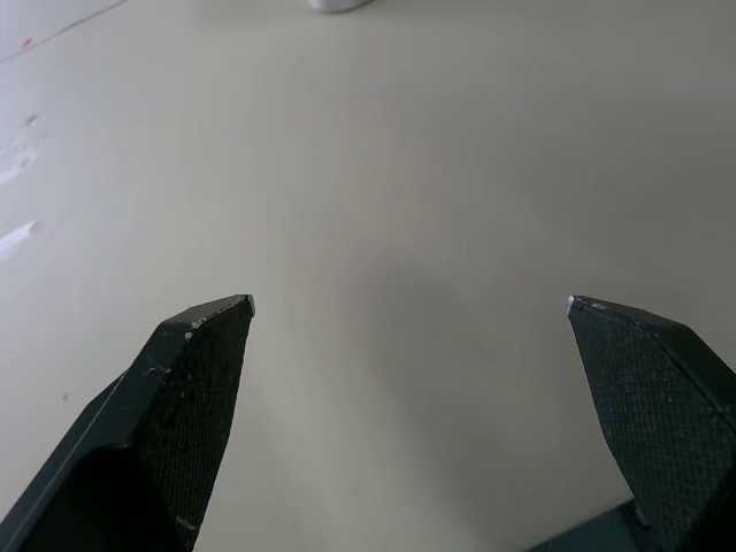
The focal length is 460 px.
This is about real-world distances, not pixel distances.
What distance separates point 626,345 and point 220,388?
71 millimetres

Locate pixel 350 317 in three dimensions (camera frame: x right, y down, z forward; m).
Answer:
(-0.005, 0.012, 0.138)

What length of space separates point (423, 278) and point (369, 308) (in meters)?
0.019

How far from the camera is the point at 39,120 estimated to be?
0.872 ft

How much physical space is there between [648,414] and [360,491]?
0.212 ft

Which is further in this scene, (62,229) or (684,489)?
(62,229)

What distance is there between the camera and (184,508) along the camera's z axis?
2.60 inches

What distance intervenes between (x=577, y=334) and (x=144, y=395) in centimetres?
8.3

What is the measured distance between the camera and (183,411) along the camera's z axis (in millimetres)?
66

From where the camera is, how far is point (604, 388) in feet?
0.284

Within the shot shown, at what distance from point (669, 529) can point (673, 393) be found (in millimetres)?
20

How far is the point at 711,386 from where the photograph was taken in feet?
0.205

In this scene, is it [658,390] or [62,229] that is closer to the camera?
[658,390]

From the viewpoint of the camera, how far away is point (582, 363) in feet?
0.336

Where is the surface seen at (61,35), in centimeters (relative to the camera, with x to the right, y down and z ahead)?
(-21.3, -16.8, 31.3)

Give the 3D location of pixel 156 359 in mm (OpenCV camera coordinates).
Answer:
(-30, 12, 65)

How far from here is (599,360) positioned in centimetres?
8.8

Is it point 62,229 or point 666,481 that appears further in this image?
point 62,229

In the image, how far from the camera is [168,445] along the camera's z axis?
2.46 inches

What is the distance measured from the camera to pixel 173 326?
0.240 feet
